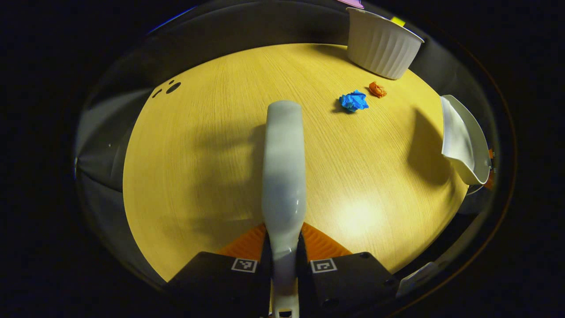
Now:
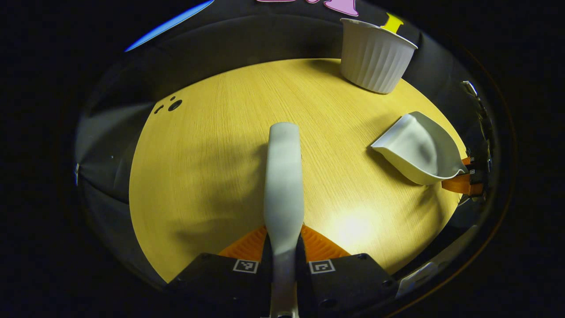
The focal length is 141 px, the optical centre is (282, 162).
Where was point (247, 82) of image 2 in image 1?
[252, 63]
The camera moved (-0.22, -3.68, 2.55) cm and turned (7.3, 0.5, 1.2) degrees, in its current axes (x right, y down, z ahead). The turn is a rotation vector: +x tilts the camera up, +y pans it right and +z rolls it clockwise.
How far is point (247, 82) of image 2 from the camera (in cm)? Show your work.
In image 1: (252, 63)
Lens distortion: too large to triangulate
Depth by eye: about 30.4 cm
